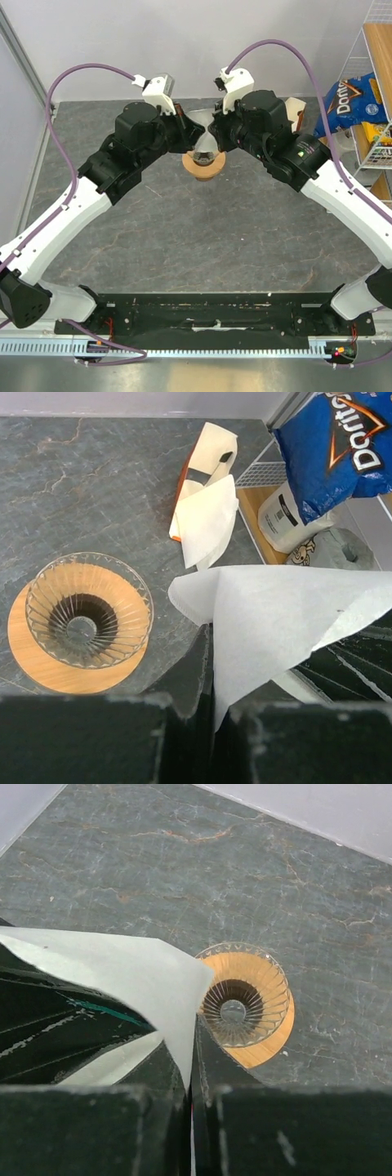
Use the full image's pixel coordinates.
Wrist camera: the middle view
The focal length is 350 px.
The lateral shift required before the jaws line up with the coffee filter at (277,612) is 1.9 cm right.
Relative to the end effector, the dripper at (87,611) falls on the left.
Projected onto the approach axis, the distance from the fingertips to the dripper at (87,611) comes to 11.2 cm.
